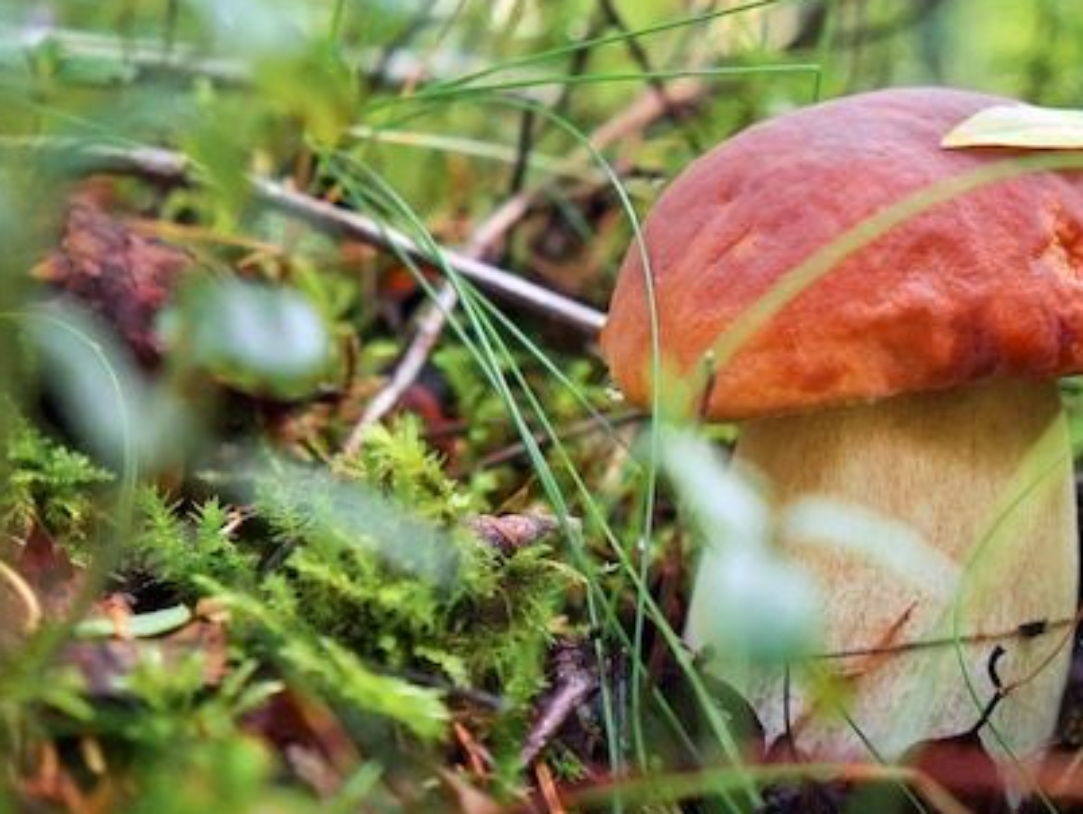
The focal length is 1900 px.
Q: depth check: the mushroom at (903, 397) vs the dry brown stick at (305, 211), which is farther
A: dry brown stick
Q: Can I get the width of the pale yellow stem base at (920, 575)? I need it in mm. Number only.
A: 62
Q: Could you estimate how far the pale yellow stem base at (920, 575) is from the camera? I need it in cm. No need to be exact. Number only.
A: 31
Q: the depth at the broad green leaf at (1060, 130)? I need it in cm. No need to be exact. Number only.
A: 28
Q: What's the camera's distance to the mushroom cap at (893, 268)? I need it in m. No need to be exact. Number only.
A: 0.28
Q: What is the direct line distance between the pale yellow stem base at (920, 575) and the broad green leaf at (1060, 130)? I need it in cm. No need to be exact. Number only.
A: 7
